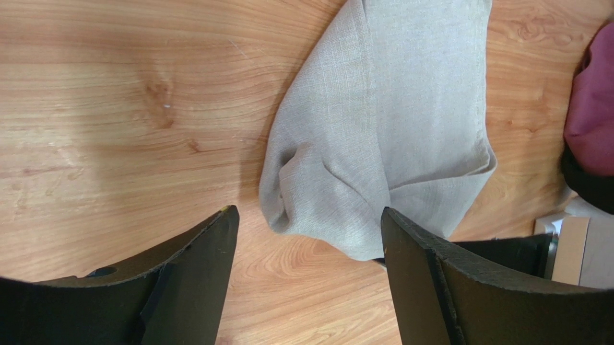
| the cloth near (x=378, y=140) distance from fingertips (mm) | 121 |
